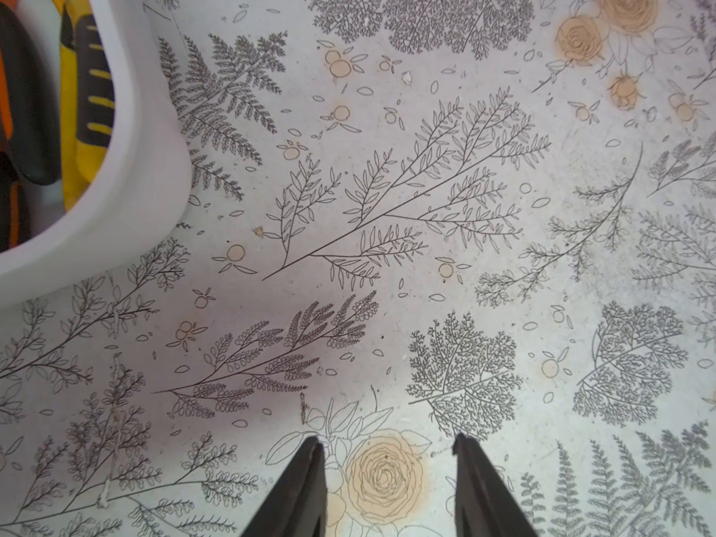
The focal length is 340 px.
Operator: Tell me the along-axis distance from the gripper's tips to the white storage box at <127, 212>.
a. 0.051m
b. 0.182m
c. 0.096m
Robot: a
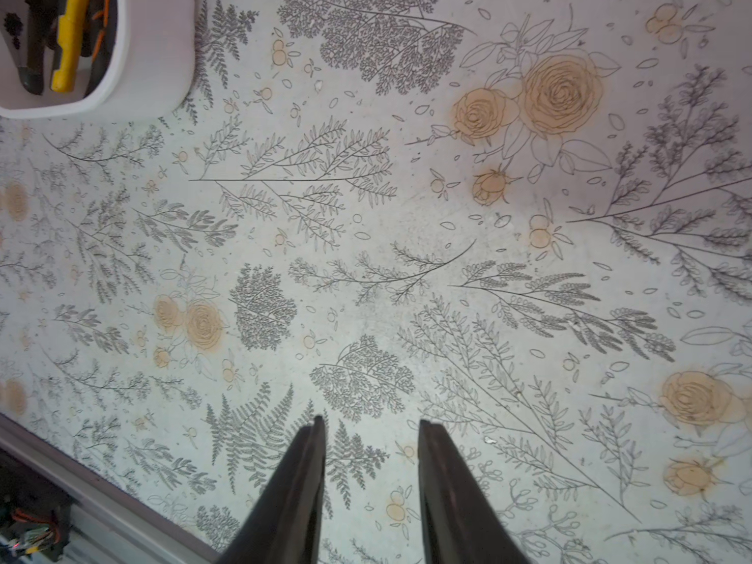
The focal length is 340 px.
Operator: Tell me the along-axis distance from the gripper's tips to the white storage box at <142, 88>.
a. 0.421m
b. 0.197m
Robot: b
